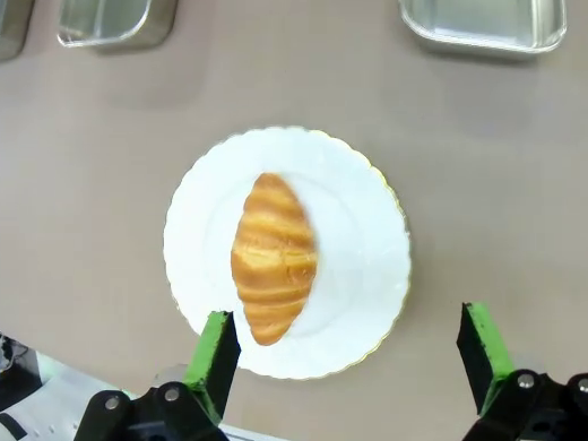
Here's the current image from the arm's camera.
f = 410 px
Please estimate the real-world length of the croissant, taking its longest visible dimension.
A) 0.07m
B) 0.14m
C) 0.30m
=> B
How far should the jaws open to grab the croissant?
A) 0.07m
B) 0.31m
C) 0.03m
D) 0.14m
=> A
